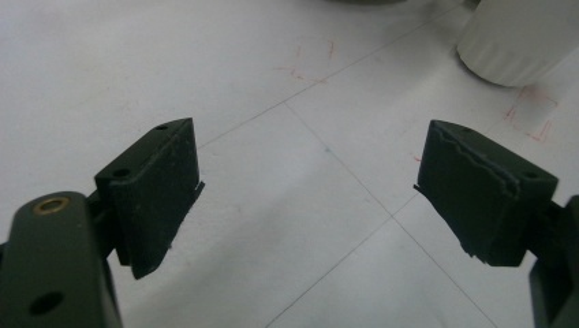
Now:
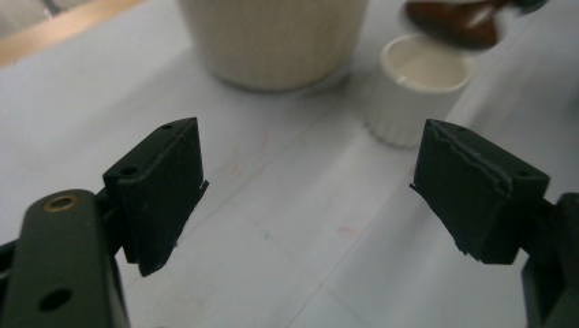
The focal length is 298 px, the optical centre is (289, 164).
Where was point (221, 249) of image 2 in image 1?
[271, 154]
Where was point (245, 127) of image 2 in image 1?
[310, 32]
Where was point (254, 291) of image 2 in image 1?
[308, 208]
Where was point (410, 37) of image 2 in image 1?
out of view
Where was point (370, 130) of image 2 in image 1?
[459, 62]
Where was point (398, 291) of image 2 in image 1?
hidden
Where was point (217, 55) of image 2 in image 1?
out of view
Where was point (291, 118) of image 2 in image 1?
[366, 32]
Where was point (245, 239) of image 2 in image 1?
[300, 148]
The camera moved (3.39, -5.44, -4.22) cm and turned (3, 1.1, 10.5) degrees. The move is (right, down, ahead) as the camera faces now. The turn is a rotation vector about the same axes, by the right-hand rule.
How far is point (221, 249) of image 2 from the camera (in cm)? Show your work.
Match in image 1: (271, 154)
Lens distortion: small
Without the rotation = (271, 154) rotated by (-3, -1.1, -10.5) degrees = (265, 173)
Disparity in y = 173 - 249 = -76 px
Pixels from centre = 173 - 164 = 9 px
Depth = (focal length · move down - pixels from centre · move ahead) / disparity = (298 · (-5.44) - 9 · (-4.22)) / (-76) = (-1621.12 - (-37.98)) / (-76) = -1583.14 / (-76) = 20.8 cm
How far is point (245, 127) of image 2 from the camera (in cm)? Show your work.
Match in image 1: (310, 32)
Lens distortion: small
Without the rotation = (310, 32) rotated by (-3, -1.1, -10.5) degrees = (281, 49)
Disparity in y = 49 - 127 = -78 px
Pixels from centre = 49 - 164 = -115 px
Depth = (focal length · move down - pixels from centre · move ahead) / disparity = (298 · (-5.44) - (-115) · (-4.22)) / (-78) = (-1621.12 - 485.3) / (-78) = -2106.42 / (-78) = 27.0 cm
